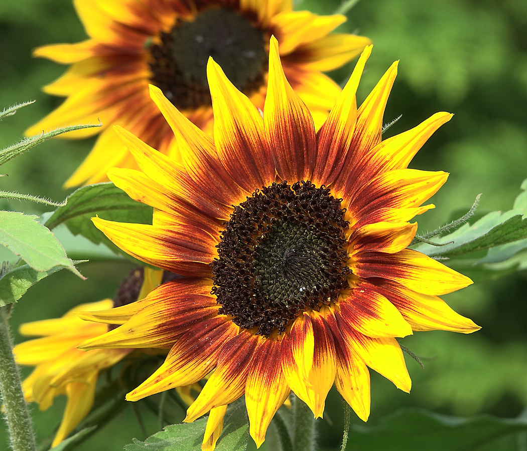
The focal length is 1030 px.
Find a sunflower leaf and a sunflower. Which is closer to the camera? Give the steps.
Sunflower leaf: pixel (196, 435), depth ≈ 32.5 cm
Sunflower: pixel (71, 359), depth ≈ 41.6 cm
Depths: 32.5 < 41.6
Closer: sunflower leaf
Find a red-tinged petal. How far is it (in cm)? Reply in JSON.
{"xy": [287, 124], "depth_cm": 33.8}
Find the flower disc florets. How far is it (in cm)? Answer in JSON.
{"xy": [281, 255], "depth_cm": 35.1}
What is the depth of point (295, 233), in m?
0.356
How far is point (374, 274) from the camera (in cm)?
32.1
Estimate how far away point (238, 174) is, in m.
0.350
